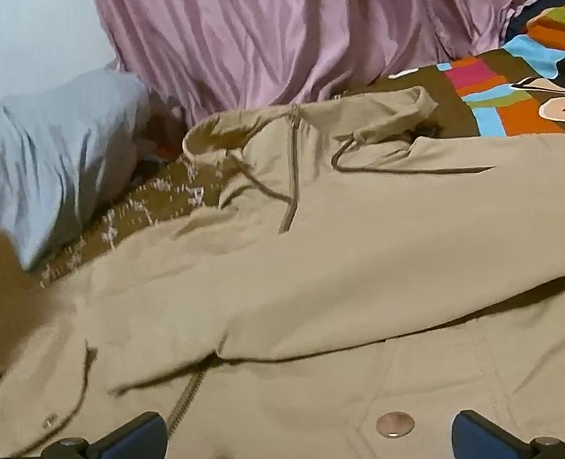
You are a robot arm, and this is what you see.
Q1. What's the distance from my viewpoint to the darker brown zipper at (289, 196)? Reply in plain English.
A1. It's about 44.1 cm away.

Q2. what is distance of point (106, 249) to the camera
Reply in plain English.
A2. 63.6 cm from the camera.

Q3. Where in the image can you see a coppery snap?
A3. (395, 424)

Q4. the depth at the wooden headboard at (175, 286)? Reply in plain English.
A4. This image doesn't seem to have a wooden headboard in it.

